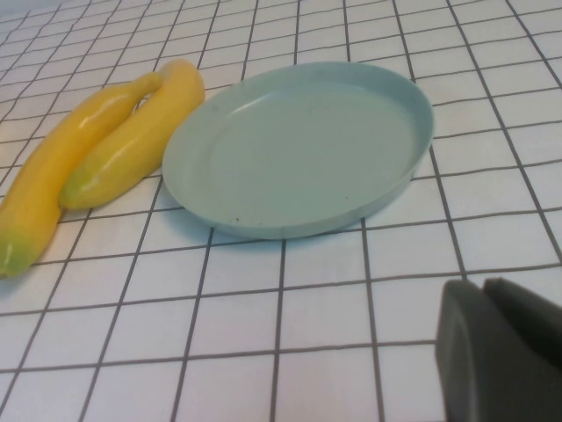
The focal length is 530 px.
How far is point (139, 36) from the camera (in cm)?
59.1
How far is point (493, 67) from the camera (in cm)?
41.3
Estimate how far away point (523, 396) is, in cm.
6.3
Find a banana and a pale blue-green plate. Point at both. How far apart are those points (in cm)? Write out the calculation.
Banana: at (129, 154), depth ≈ 37.6 cm
Pale blue-green plate: at (295, 153), depth ≈ 37.6 cm
Difference across the image ≈ 11.8 cm
Depth difference = 37.6 - 37.6 = 0.0 cm
Straight-line distance = sqrt(difference across the image^2 + depth difference^2) = sqrt(11.8^2 + 0.0^2) = 11.8 cm
